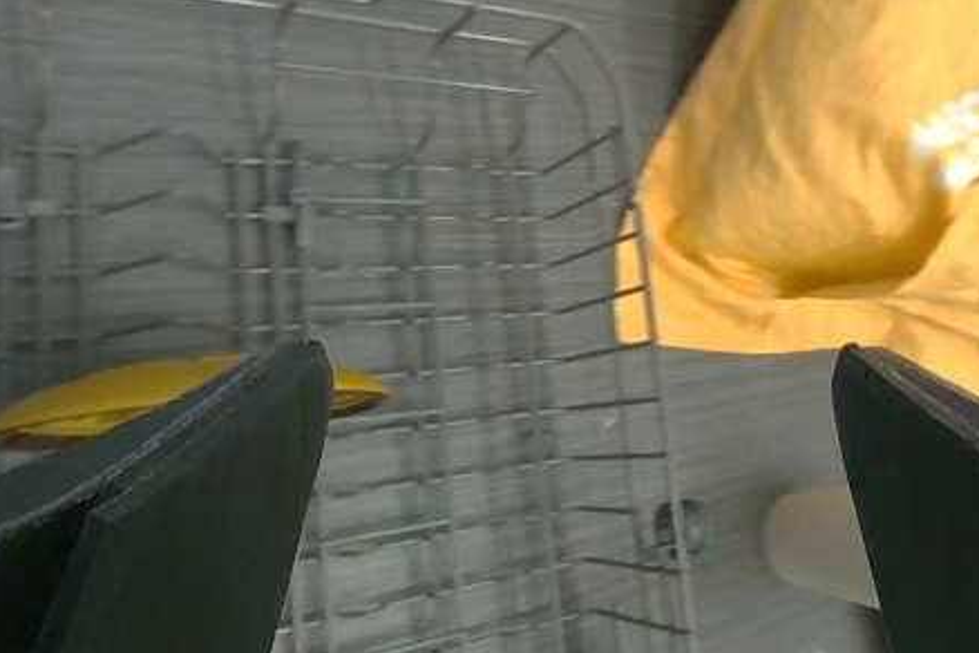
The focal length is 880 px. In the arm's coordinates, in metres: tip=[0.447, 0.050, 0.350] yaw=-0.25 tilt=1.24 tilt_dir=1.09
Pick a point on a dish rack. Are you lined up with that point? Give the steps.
Dish rack: pixel (153, 159)
Going straight down, the gripper lands at: (194, 452)
Gap right in the picture: about -0.036 m
Gap up in the picture: about 0.138 m
Picture right, in the arm's axes = (cos(yaw), sin(yaw)) = (cos(-0.25), sin(-0.25)) = (0.969, -0.247)
Picture up, in the arm's axes = (-sin(yaw), cos(yaw)) = (0.247, 0.969)
Move = gap right * picture right + gap up * picture up = -0.036 * (0.969, -0.247) + 0.138 * (0.247, 0.969) = (-0.001, 0.143) m
Target = tip + move = (0.447, 0.050) + (-0.001, 0.143) = (0.446, 0.193) m
Distance to move = sqrt((-0.001)^2 + 0.143^2) = 0.143 m
Lined up (within 0.02 m)? 0.143 >= 0.02, so no
